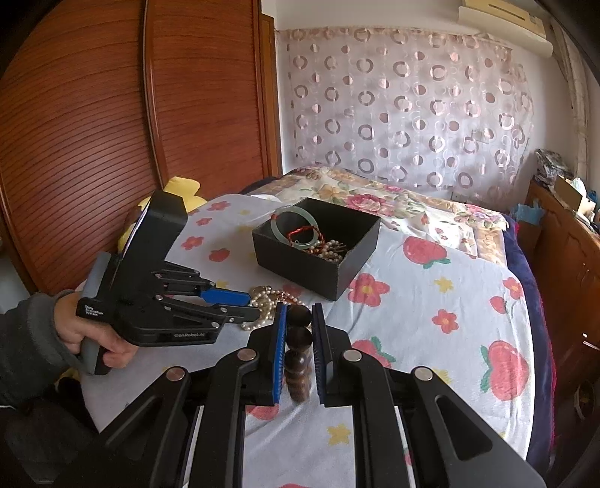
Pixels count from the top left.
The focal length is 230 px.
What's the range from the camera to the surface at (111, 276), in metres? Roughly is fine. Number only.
0.12
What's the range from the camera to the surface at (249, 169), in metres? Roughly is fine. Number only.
1.29
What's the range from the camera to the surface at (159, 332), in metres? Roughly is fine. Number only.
0.14
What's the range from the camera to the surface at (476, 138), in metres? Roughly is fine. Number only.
1.30
